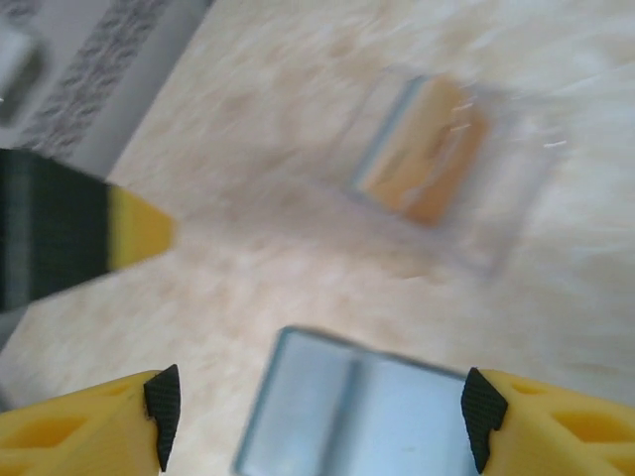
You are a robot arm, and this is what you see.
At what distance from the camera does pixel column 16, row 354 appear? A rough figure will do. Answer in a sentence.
The image puts pixel column 16, row 354 at a depth of 499 millimeters.
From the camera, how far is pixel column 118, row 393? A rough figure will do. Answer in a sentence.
The camera is separated from pixel column 118, row 393 by 78 millimeters.
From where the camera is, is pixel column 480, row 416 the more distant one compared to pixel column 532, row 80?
No.
